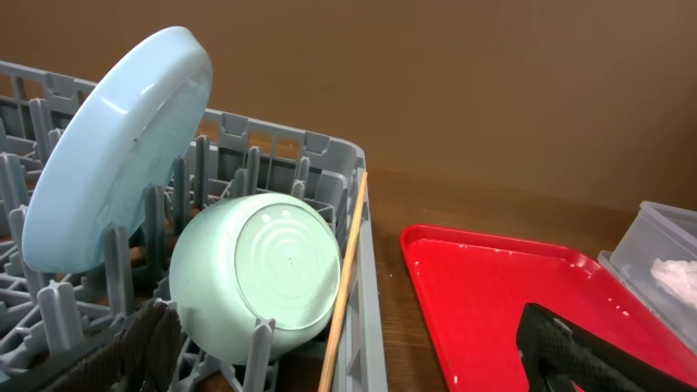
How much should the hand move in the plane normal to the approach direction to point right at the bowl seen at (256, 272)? left 5.4 centimetres, then down 5.7 centimetres
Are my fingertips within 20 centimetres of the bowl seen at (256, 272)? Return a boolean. true
